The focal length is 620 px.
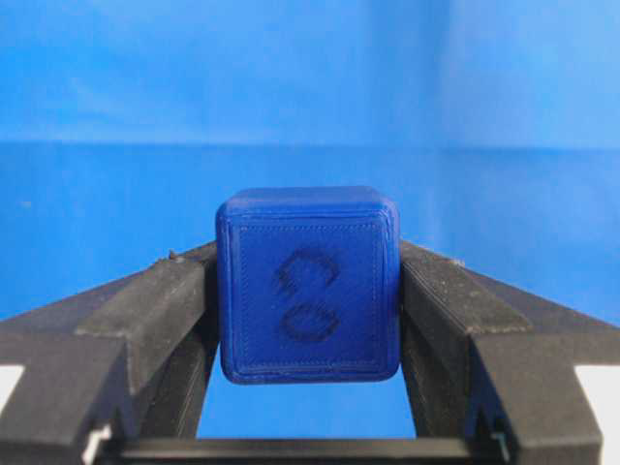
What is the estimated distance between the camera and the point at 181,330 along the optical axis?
4.56 inches

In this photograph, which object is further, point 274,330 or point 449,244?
point 449,244

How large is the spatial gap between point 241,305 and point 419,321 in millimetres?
37

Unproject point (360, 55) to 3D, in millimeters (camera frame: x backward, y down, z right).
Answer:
(-376, -105, 38)

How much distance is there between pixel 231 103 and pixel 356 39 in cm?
8.6

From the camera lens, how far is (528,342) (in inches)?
3.60

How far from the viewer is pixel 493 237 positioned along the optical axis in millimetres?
386

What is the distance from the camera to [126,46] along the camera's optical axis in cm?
37.0

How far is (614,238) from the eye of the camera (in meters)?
0.389

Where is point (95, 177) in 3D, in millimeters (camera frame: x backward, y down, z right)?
(-373, -30, -123)

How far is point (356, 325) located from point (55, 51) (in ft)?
1.025

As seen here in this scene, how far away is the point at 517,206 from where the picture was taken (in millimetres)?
386

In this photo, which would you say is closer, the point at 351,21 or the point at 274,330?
the point at 274,330

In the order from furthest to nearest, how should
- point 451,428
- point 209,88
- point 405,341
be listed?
1. point 209,88
2. point 405,341
3. point 451,428

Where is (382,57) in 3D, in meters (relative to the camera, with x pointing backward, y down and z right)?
(-0.376, -0.104, 0.051)

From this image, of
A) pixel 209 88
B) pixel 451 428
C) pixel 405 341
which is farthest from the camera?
pixel 209 88

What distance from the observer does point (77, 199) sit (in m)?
0.373

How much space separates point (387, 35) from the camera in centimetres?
37.6

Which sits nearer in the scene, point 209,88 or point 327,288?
point 327,288

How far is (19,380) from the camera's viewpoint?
8.8 centimetres

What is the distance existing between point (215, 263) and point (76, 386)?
5.4 cm

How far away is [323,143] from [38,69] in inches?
6.96

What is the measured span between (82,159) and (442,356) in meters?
0.310
